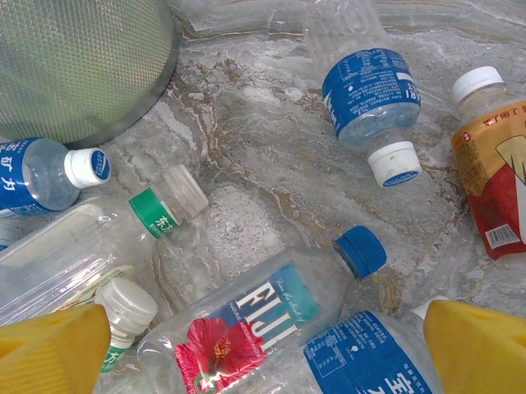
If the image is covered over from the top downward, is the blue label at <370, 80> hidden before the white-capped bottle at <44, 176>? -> Yes
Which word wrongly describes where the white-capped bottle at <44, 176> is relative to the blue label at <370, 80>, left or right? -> Right
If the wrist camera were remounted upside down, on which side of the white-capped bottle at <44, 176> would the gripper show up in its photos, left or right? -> Left
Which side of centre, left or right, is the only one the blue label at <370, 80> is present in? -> Right
